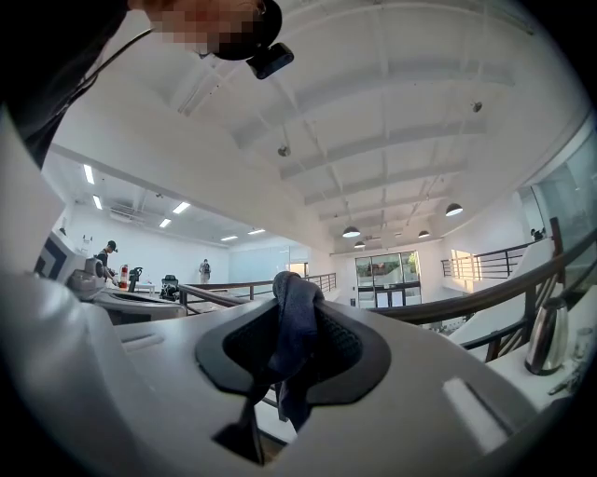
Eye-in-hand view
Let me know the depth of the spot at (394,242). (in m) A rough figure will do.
approximately 5.45 m
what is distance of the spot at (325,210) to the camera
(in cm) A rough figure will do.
approximately 542 cm
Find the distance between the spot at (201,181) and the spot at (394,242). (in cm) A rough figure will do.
approximately 682 cm
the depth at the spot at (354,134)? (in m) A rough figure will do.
approximately 2.35 m
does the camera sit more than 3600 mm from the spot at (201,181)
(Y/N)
N
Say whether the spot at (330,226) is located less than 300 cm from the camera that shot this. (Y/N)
N
